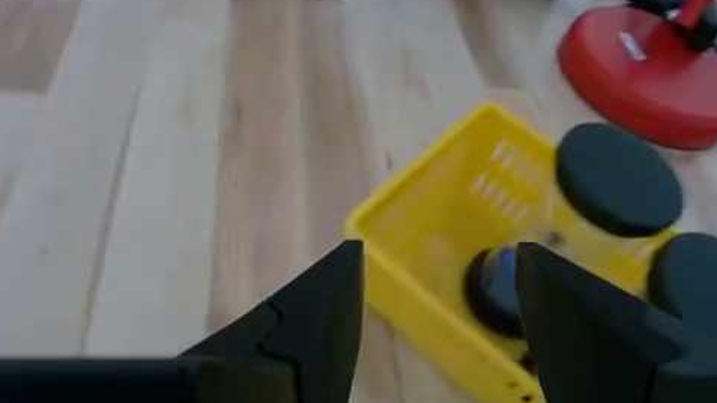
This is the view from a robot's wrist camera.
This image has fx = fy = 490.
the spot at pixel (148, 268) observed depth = 0.220m
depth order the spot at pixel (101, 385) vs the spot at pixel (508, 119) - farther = The spot at pixel (508, 119)
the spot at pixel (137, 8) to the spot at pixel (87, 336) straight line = 0.218m
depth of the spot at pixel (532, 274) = 0.092m
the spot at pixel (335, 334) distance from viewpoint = 0.078m
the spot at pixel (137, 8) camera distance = 0.321m
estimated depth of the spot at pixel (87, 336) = 0.200m
